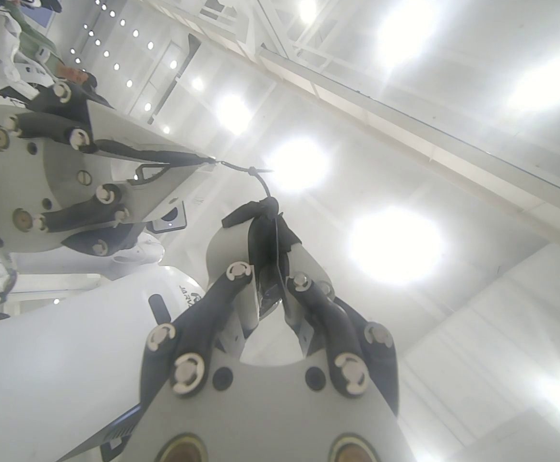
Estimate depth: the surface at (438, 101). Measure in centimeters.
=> 249.3
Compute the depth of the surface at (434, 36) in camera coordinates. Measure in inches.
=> 102.5
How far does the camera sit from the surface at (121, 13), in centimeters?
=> 515.1
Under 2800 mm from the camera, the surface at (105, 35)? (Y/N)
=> N.
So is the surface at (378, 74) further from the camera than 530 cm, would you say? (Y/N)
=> N.
